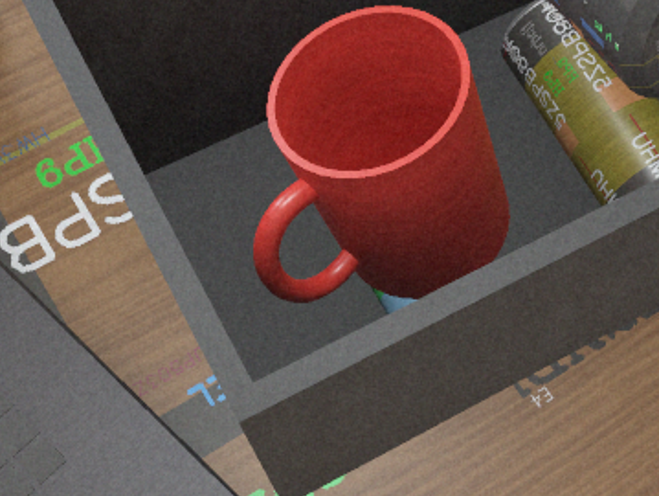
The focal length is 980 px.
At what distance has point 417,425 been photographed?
451 mm

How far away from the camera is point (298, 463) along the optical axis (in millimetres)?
397

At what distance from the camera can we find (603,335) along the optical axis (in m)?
0.487

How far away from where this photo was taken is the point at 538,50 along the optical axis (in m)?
0.504

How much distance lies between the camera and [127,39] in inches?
17.28

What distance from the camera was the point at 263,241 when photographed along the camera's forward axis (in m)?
0.374

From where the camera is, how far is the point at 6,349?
0.487 m

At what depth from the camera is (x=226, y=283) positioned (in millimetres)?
507

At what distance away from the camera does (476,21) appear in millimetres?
559
